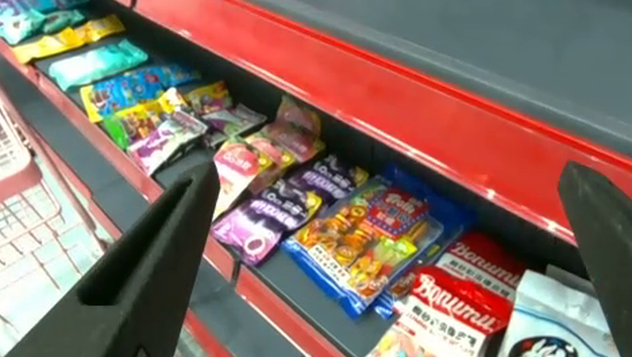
Relative to the camera, pixel (563, 84) sits at a depth of 0.198 metres.
Seen from the camera, pixel (282, 268) lies at a depth of 0.646 metres.
The distance from the camera to pixel (266, 260) comes out to 0.661 metres.
The Euclidean distance from pixel (218, 133) to pixel (624, 34) measures 0.758 metres.
distance from pixel (223, 43) to pixel (563, 84) is roughly 0.219 metres
From where the picture was taken, pixel (624, 34) is about 0.237 metres away.
Depth-wise, of pixel (627, 146) and pixel (218, 133), the nearer is pixel (627, 146).
